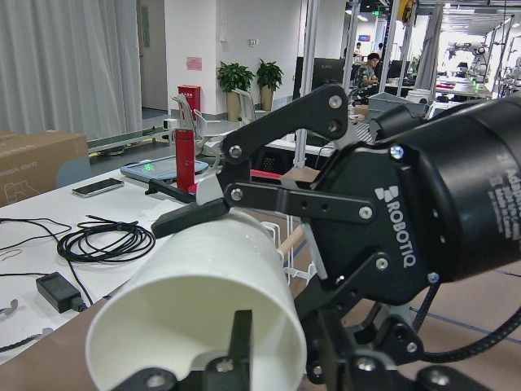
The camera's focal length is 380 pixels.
- State the distance between the gripper fingertips and the white IKEA cup near (168, 321). Reply in plain English.
- The white IKEA cup near (168, 321) sits 7.2 cm from the gripper's fingertips.
